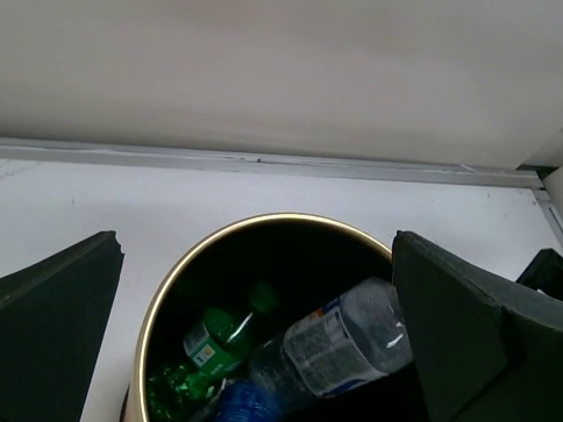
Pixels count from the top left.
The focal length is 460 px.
depth check: point 282,123 vs the bin at 145,358, which is farther
Point 282,123.
I need to know which of point 216,297 and point 430,84 is farther from the camera.
Point 430,84.
How far do you reckon point 44,113 is from point 64,180? No need to be exact.
101 mm.
What's the distance from my viewpoint to point 453,30? No need to be exact.
589 mm.
